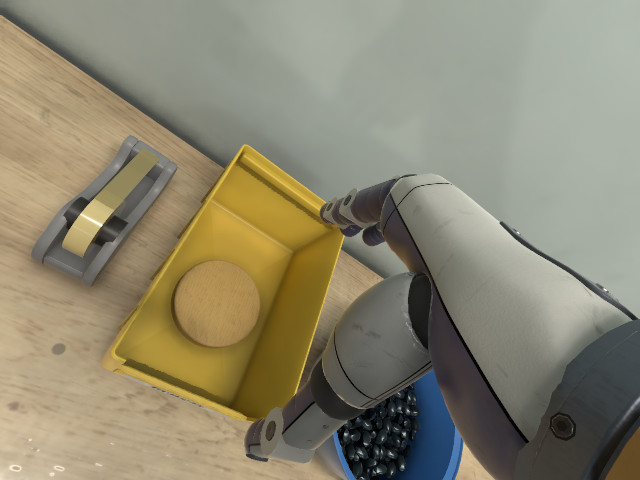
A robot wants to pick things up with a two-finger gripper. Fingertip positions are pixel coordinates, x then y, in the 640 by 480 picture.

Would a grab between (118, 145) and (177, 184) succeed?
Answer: No

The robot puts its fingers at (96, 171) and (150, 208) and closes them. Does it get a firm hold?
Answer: Yes

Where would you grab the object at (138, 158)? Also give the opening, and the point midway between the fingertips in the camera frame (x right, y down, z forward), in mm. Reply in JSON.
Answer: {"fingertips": [[74, 180], [149, 223]], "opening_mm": 77, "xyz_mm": [-209, -37, 353]}

